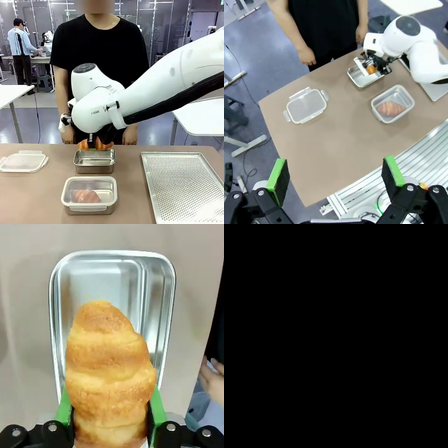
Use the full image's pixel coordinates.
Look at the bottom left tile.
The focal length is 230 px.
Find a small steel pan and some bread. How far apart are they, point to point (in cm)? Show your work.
Small steel pan: at (99, 277), depth ≈ 25.9 cm
Bread: at (108, 385), depth ≈ 10.7 cm
Difference across the image ≈ 8.9 cm
Depth difference = 25.9 − 10.7 = 15.2 cm
Total distance = √(difference across the image² + depth difference²) = √(8.9² + 15.2²) = 17.6 cm
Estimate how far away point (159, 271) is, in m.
0.239
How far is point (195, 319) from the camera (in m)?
0.328
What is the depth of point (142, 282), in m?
0.267
